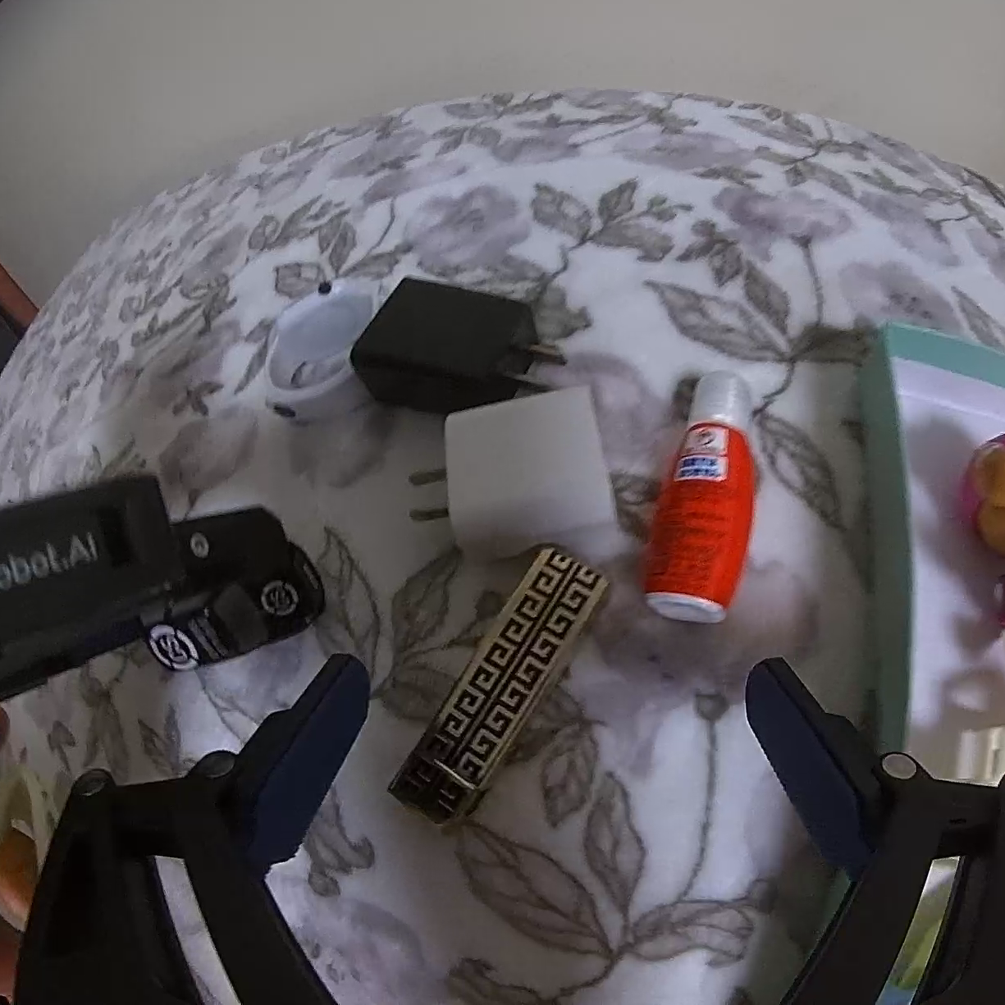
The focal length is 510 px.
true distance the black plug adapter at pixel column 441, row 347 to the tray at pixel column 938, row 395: 176 mm
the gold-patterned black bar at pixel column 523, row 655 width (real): 20 mm
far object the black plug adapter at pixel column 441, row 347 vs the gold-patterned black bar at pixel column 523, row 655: The black plug adapter
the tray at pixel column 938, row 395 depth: 142 mm
